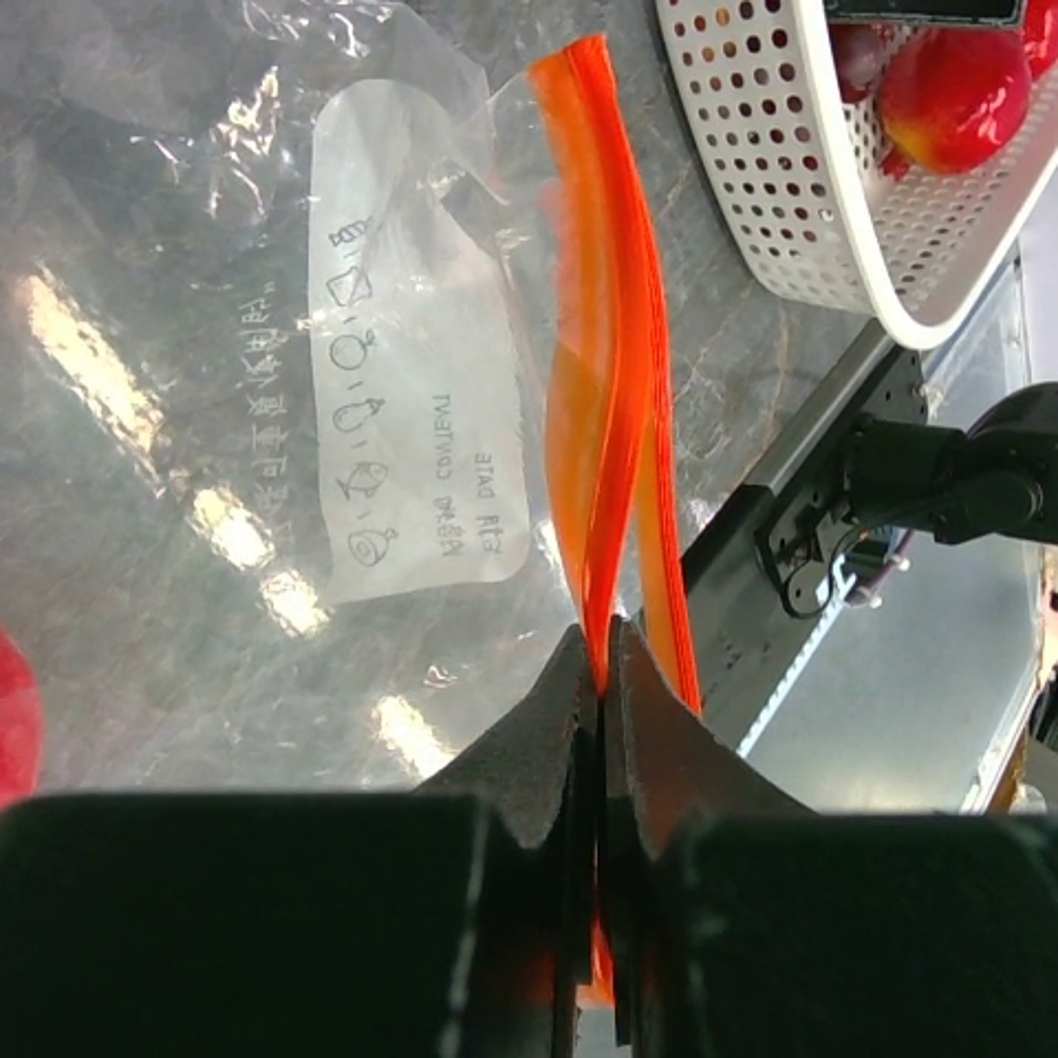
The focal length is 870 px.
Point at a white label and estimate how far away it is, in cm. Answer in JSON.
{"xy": [413, 422], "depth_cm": 29.9}
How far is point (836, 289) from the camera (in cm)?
38.4
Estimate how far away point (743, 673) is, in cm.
48.7
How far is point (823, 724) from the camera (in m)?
0.579
